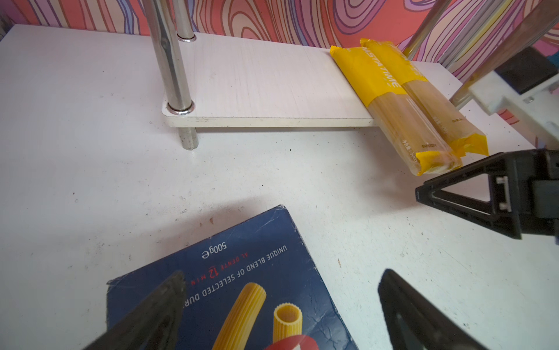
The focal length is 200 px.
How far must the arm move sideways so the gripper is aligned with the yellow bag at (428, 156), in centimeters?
About 18.6 centimeters to the right, I think.
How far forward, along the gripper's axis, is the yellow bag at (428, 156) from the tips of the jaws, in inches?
6.4 inches forward.
